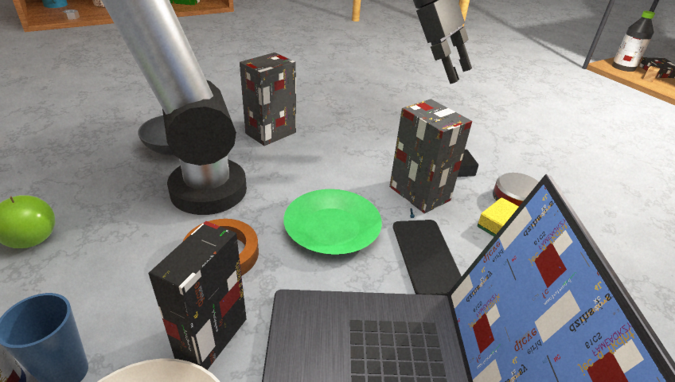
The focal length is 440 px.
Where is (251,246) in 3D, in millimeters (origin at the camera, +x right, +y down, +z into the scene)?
(-126, 82, 644)

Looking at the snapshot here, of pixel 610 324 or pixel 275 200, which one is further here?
pixel 275 200

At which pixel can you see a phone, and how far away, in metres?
[427,257], 0.668 metres

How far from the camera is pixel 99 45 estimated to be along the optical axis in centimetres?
130.0

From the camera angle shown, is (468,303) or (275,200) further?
(275,200)

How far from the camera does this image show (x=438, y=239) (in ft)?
2.302

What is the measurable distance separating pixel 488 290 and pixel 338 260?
22.9 cm

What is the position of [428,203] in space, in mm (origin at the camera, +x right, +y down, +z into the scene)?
(157, 21, 752)

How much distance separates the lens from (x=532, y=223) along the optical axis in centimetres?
47.8

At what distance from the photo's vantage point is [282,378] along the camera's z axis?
1.634 feet

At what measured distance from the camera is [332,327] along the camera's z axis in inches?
21.86

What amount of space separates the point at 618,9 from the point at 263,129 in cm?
194.9

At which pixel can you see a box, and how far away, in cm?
[200,294], 44.8 cm

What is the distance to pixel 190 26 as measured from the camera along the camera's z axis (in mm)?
1482

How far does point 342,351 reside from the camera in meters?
0.529

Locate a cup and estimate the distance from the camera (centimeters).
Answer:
(50, 351), 43.6 centimeters

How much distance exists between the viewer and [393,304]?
589 mm

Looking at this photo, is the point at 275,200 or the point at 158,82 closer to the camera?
the point at 158,82

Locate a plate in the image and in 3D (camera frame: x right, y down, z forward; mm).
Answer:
[333,221], at (-7, 51, 728)

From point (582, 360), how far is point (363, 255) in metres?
0.352

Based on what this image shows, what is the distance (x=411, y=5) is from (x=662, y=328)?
160.0cm
